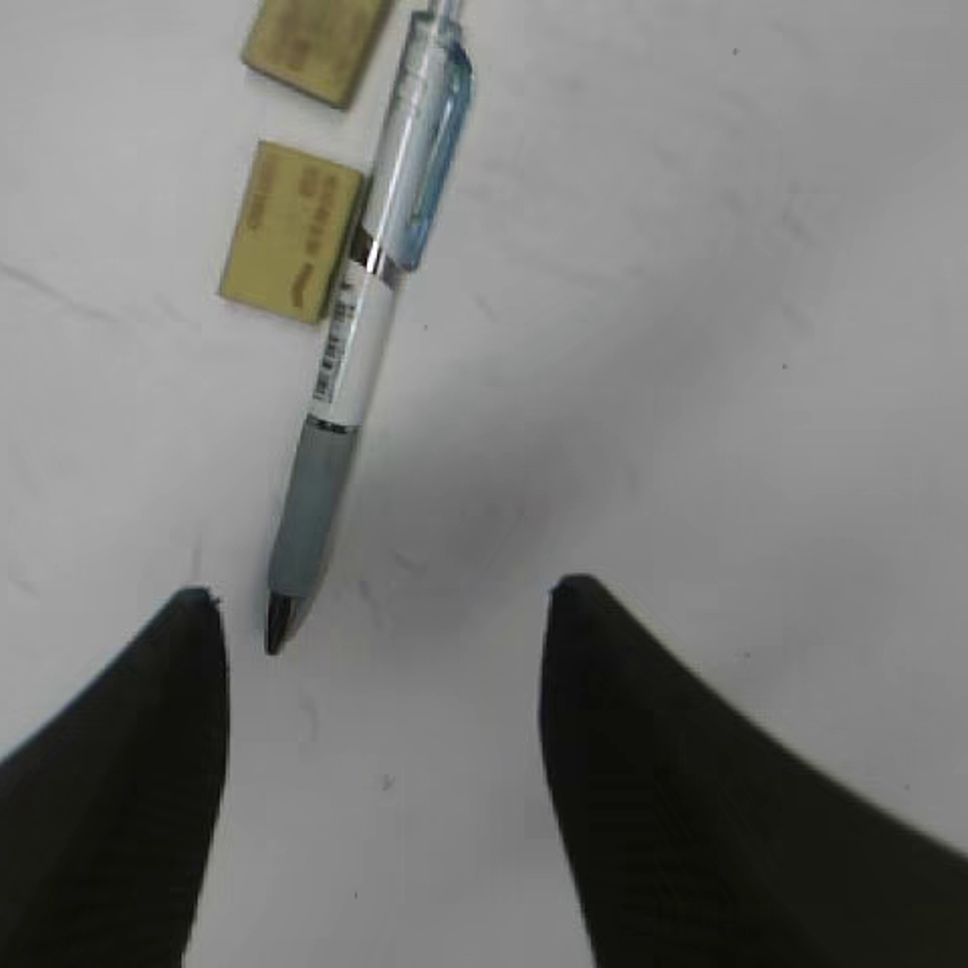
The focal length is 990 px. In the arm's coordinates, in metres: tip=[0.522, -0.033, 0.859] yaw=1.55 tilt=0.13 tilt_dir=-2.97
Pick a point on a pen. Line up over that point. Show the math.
Pen: pixel (432, 85)
Going straight down, the gripper lands at: (392, 443)
Gap right in the picture ≈ 0.008 m
Gap up in the picture ≈ 0.070 m
Picture right, in the arm's axes = (cos(yaw), sin(yaw)) = (cos(1.55), sin(1.55)) = (0.021, 1.000)
Picture up, in the arm's axes = (-sin(yaw), cos(yaw)) = (-1.000, 0.021)
Move = gap right × picture right + gap up × picture up = 0.008 × (0.021, 1.000) + 0.070 × (-1.000, 0.021) = (-0.070, 0.009) m
Goal = tip + move = (0.522, -0.033) + (-0.070, 0.009) = (0.452, -0.024) m
Length of the move = √((-0.070)² + 0.009²) = 0.071 m
Lined up already (within 0.02 m)? 0.071 ≥ 0.02, so no
